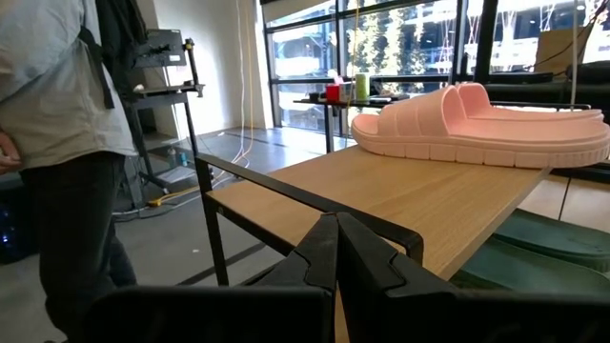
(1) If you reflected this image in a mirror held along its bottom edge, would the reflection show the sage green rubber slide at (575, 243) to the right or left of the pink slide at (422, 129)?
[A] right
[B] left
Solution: [A]
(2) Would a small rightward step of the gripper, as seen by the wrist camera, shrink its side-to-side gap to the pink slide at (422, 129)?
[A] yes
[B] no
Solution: [A]
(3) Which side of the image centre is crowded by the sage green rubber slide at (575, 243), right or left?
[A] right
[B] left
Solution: [A]
